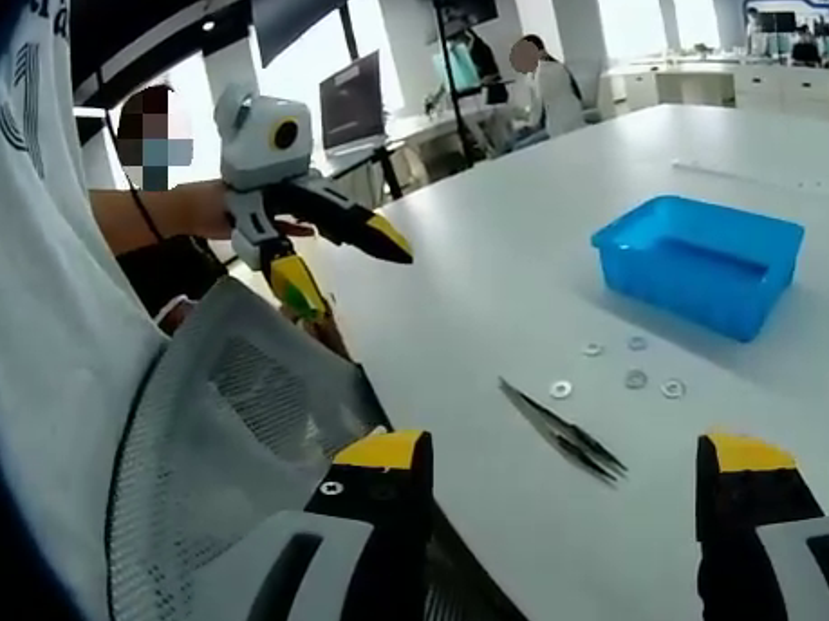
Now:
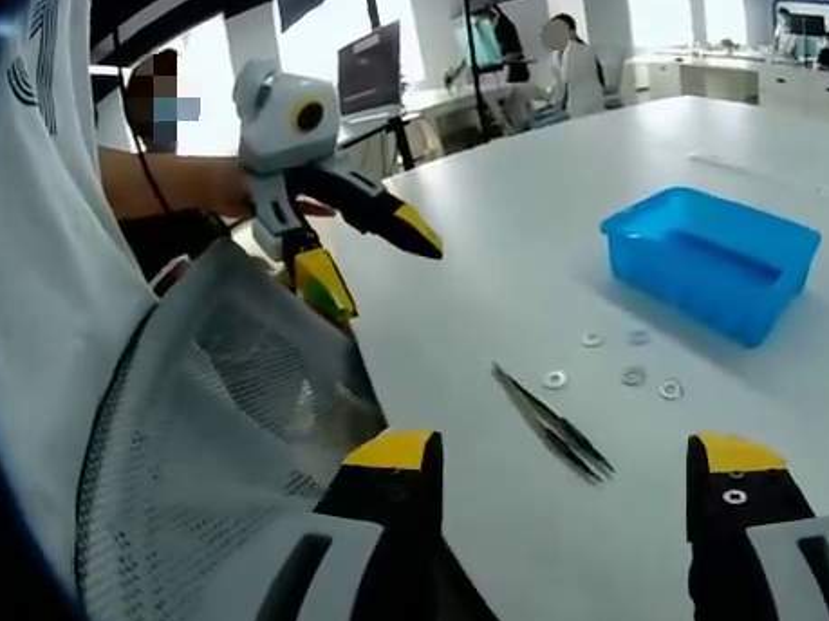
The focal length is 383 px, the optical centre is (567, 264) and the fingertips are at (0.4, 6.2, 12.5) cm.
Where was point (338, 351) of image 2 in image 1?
[347, 379]
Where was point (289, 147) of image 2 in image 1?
[267, 164]
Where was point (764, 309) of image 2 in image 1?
[755, 305]
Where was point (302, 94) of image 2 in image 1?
[278, 114]
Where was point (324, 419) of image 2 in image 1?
[334, 444]
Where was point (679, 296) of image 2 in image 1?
[673, 300]
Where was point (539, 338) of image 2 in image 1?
[540, 351]
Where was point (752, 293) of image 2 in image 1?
[742, 290]
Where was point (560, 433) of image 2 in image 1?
[572, 439]
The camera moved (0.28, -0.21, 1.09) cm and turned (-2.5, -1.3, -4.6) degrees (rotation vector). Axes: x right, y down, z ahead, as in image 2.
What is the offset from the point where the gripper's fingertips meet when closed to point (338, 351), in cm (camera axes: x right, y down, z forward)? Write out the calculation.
Same point in image 1: (347, 379)
Lens distortion: too large to triangulate
Depth ≈ 29.0 cm
Right of the camera ≈ -20.3 cm
Down from the camera ≈ 7.7 cm
From the fingertips = (right, down, depth) − fingertips = (-20.3, 7.7, 29.0) − (0.4, 6.2, 12.5) = (-20.7, 1.5, 16.5) cm
If I closed now, would that point be between the fingertips? no
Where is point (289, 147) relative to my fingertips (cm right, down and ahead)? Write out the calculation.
Same point in image 1: (267, 164)
Lens distortion: too large to triangulate
Depth ≈ 20.4 cm
Right of the camera ≈ -19.2 cm
Down from the camera ≈ -8.1 cm
From the fingertips = (right, down, depth) − fingertips = (-19.2, -8.1, 20.4) − (0.4, 6.2, 12.5) = (-19.6, -14.3, 7.9) cm
If I closed now, would that point be between the fingertips? no
